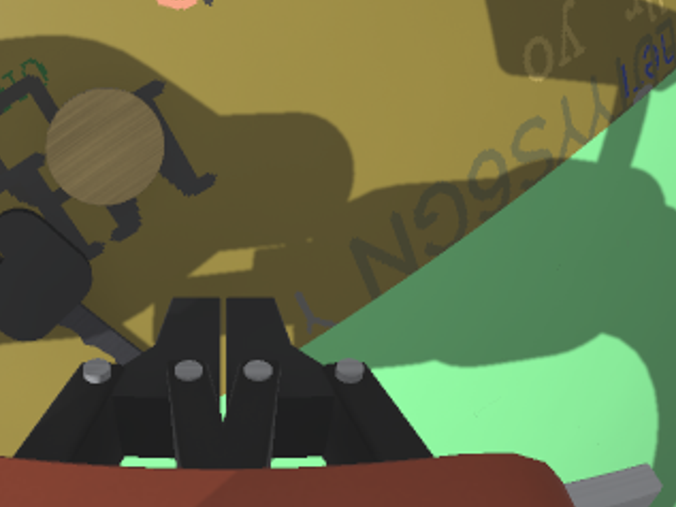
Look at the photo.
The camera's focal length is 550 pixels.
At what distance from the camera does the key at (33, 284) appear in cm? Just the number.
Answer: 10.8
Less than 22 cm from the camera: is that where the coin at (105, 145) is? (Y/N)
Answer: Y
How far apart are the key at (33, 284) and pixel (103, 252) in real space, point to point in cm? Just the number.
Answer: 1.8
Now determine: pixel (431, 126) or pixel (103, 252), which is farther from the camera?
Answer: pixel (431, 126)
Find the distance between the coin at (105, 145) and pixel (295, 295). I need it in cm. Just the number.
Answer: 6.3
